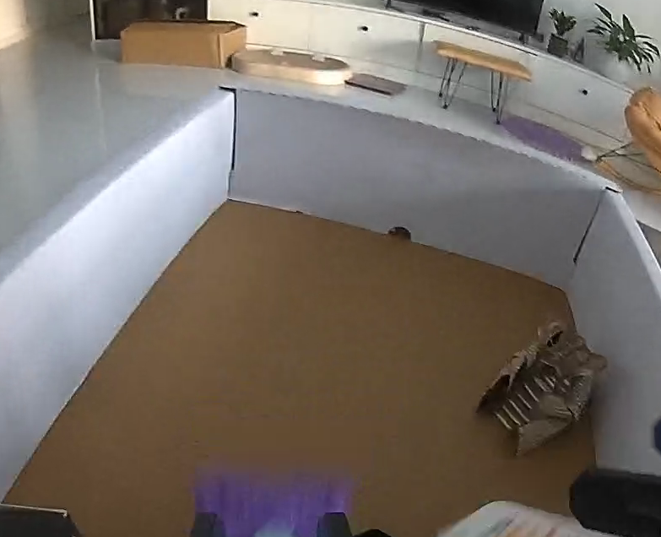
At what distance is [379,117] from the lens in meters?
0.356

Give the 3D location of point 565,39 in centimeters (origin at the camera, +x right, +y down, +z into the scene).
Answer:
(133.1, -136.3, 254.7)

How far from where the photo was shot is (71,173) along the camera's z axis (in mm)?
1745

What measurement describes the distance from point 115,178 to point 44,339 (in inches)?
3.57

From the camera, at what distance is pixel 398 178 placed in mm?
374

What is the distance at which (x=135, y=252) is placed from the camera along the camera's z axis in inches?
11.37

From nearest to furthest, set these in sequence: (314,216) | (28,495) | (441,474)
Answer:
1. (28,495)
2. (441,474)
3. (314,216)

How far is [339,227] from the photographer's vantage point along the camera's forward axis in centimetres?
41.1

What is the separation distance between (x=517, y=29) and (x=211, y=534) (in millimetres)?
3078

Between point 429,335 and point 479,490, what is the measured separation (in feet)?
0.362

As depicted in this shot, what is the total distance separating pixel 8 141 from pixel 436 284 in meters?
2.265

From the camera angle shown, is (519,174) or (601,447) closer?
(601,447)

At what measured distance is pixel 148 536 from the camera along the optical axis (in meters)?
0.194

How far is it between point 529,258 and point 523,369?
4.32 inches

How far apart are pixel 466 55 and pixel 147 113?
1.547 meters

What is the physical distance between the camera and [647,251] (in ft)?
0.926

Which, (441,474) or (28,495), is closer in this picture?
(28,495)

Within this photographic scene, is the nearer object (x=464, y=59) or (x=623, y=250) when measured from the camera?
(x=623, y=250)

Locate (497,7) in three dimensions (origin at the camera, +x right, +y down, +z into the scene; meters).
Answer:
(0.947, -1.500, 2.553)

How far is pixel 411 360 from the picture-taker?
305 millimetres

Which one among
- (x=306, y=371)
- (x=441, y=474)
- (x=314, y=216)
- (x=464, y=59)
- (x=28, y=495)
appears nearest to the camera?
(x=28, y=495)

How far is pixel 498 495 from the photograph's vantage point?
237 millimetres

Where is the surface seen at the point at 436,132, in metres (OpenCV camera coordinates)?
(0.074, -0.097, 0.350)
